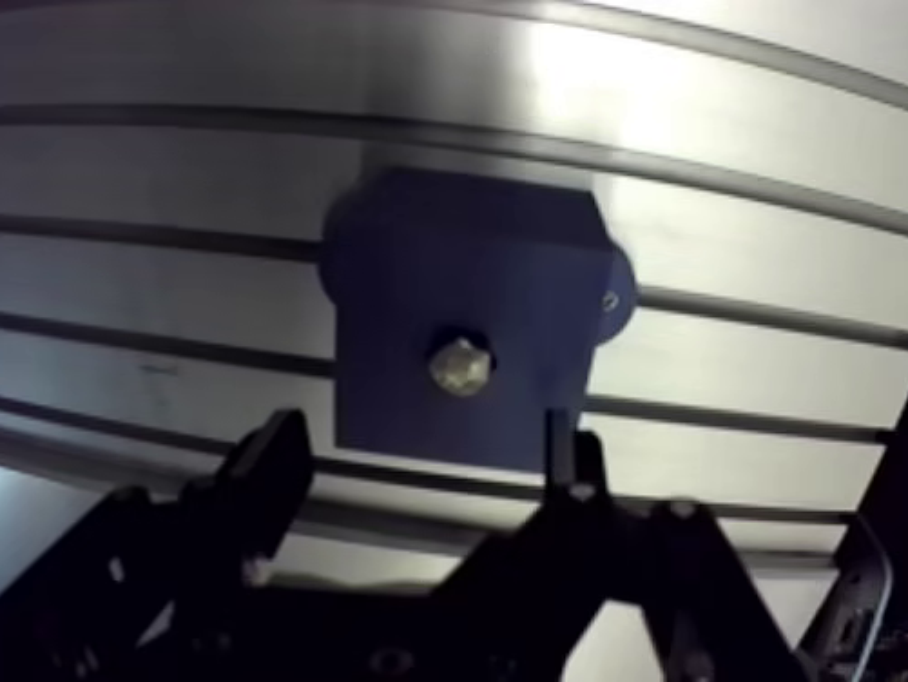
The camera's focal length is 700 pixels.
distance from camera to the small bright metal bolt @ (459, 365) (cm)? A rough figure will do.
Maybe 19 cm.

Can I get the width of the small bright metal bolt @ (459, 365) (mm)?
16 mm wide.

